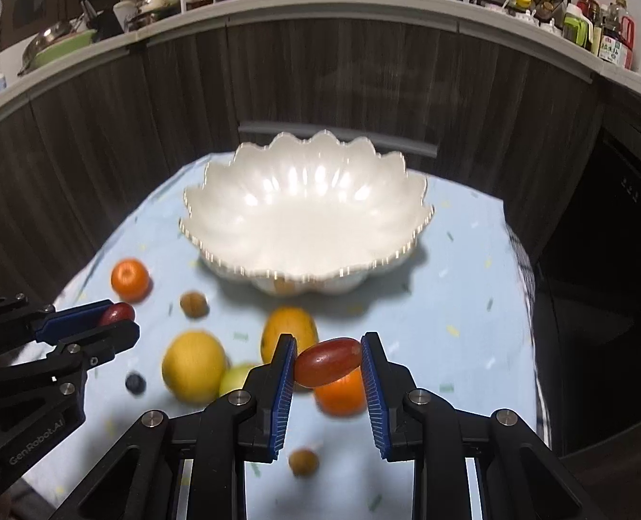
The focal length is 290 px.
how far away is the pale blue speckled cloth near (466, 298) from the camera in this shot Close to 28.2 cm.
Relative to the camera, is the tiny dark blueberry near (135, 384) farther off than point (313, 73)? No.
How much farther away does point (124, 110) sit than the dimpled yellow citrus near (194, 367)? It's 53.4 cm farther away.
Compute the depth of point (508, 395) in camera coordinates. It's about 20.3 cm away.
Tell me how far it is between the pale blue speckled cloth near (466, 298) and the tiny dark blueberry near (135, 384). 33.8 cm or so.
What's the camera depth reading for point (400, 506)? Roughly 15.3 cm.
